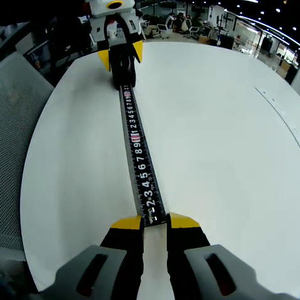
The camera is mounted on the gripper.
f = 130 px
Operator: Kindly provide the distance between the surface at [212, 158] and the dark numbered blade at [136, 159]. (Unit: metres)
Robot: They're about 0.097 m apart.
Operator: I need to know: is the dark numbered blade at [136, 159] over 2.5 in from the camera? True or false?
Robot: true
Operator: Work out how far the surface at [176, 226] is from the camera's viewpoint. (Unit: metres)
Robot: Its depth is about 0.084 m.
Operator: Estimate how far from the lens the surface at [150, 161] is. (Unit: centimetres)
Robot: Approximately 14.3 cm.
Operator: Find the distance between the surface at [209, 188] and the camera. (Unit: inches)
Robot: Its depth is about 5.5 in.
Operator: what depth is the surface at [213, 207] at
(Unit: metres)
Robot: It's 0.126 m away.
